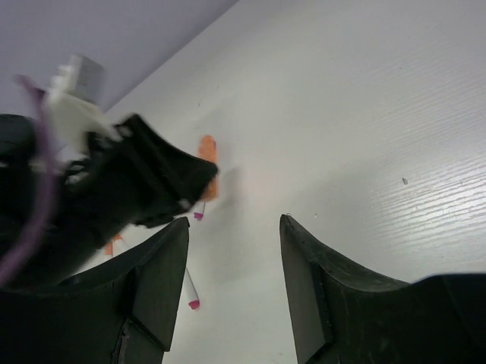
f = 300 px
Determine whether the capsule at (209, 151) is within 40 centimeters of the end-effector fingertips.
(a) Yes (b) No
a
